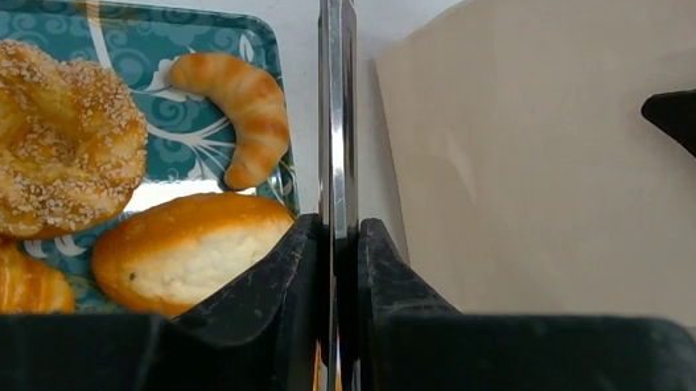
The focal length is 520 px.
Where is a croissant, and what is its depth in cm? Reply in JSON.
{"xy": [246, 93], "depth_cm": 41.1}
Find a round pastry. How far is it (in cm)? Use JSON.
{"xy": [46, 134], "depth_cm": 32.7}
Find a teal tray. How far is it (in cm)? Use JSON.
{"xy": [135, 40], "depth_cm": 41.0}
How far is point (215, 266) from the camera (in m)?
0.355
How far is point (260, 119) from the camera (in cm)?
41.6
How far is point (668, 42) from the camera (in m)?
0.311
